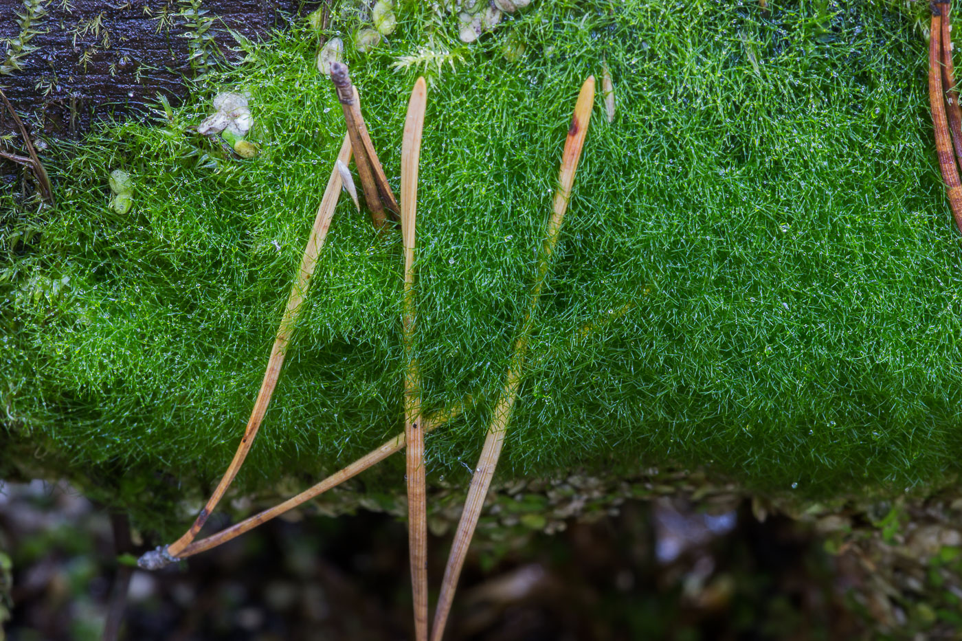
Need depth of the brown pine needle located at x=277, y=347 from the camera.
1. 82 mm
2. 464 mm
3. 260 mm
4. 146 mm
1
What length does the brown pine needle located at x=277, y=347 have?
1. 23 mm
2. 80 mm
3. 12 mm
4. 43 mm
4
